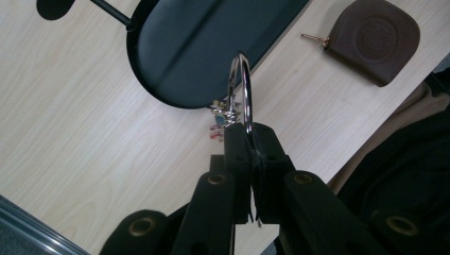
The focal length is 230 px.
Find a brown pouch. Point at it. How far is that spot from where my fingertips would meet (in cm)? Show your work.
Where the fingertips would meet: at (246, 140), depth ≈ 11.2 cm
Brown pouch: at (374, 38), depth ≈ 29.3 cm
Forward = object depth − fingertip depth = 29.3 − 11.2 = 18.1 cm
Right of the fingertips ≈ 18.2 cm
Down from the fingertips ≈ -12.0 cm
Distance = √(forward² + right² + down²) = √(18.1² + 18.2² + (-12.0)²) = 28.3 cm
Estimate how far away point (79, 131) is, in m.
0.32
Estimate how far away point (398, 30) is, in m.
0.29
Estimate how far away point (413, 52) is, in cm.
29.7
